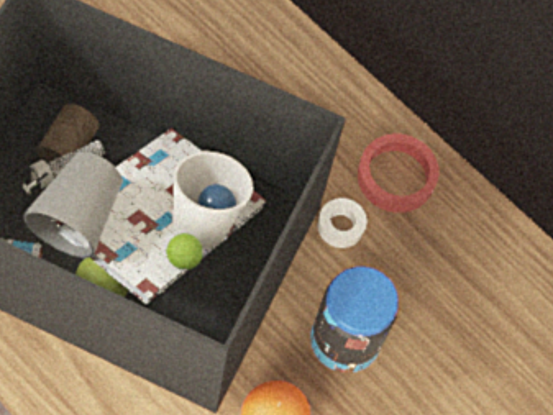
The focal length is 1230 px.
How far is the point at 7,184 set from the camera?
59.35 inches

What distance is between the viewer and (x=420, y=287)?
1503mm

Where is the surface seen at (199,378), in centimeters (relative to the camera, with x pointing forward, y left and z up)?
(132.1, 8.4, -18.5)

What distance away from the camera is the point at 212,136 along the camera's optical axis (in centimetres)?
149.7

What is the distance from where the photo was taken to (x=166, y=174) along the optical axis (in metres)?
1.42

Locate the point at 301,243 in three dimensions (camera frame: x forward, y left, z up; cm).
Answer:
(150.5, -3.0, -4.4)

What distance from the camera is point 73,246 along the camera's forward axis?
1.32 m

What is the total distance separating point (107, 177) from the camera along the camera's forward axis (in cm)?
129.4

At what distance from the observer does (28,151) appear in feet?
5.02

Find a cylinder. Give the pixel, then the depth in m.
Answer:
(68, 133), 1.490 m

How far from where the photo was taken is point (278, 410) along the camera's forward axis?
1344 millimetres

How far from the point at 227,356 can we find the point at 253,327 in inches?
5.72

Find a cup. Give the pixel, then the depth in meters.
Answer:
(196, 182), 1.363 meters

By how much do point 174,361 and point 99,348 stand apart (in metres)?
0.12
